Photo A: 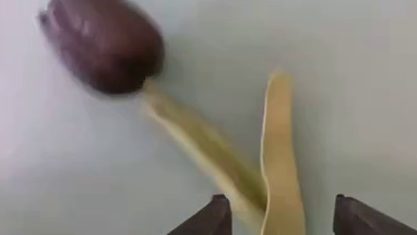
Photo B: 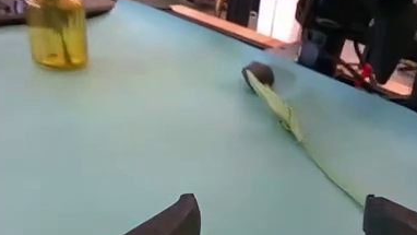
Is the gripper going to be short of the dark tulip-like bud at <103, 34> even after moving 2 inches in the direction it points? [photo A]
No

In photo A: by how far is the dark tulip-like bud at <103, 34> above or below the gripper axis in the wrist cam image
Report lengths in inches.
The up/down offset of the dark tulip-like bud at <103, 34> from the tool axis, in the gripper frame, is 2.0 inches up.

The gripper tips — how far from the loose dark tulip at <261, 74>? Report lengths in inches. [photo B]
Distance from the fingertips to the loose dark tulip at <261, 74>: 13.6 inches.

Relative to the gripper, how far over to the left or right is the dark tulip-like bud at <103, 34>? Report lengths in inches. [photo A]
Centering the tool tip on the dark tulip-like bud at <103, 34> calls for a sideways translation of 2.5 inches to the left.

